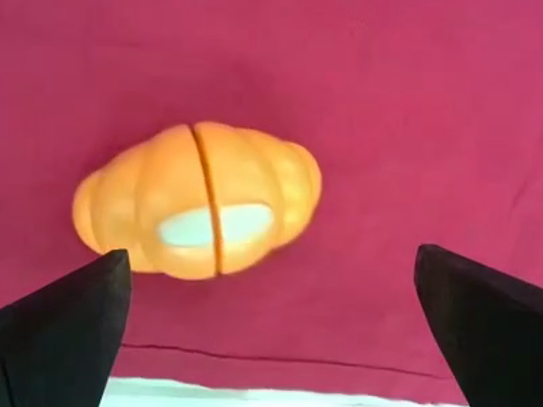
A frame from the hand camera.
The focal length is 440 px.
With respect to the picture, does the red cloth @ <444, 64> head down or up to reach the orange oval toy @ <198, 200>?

Down.

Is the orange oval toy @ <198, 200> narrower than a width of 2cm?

No.

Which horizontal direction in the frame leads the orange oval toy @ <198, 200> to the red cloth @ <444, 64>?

Right.

